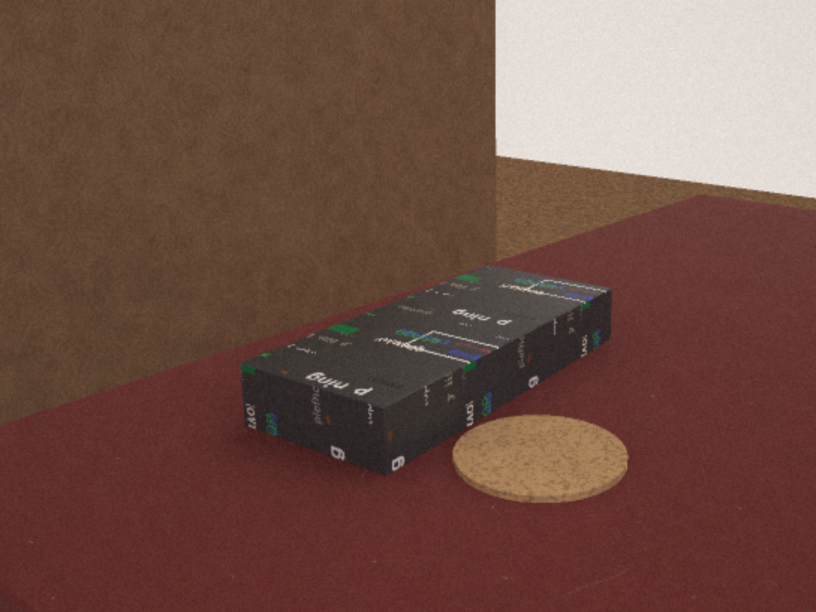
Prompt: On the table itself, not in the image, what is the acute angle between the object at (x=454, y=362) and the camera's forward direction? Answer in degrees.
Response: 40

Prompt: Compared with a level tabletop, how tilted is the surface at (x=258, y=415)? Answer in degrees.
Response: 90

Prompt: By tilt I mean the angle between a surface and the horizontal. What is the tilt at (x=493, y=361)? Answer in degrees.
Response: 89

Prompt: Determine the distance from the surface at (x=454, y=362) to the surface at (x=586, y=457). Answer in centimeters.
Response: 10

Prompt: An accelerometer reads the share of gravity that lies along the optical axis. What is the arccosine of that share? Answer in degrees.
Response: 72

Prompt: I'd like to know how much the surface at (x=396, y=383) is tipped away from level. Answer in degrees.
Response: 0

